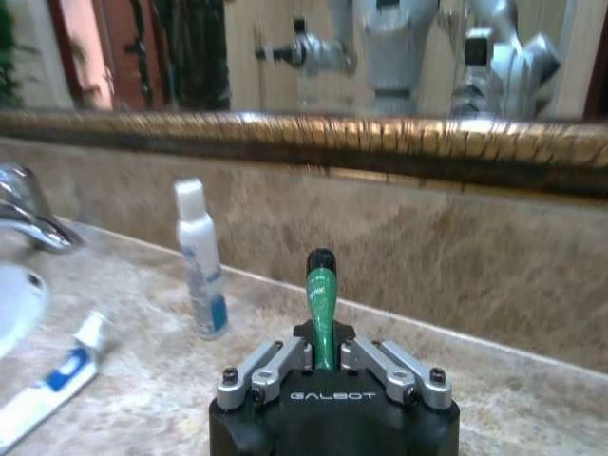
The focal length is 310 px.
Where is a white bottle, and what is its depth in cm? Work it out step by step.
Pixel: (197, 239)
Edges: (186, 261), (218, 256)
Size in the image = sqrt((218 - 186)**2 + (261 - 256)**2) = 32 px
Actual size ~ 3.4 cm
Depth = focal length * actual size / size in the image = 310 * 3.4 / 32 = 32.9 cm
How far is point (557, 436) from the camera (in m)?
0.256
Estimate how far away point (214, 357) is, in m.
0.347
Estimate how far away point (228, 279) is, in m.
0.465
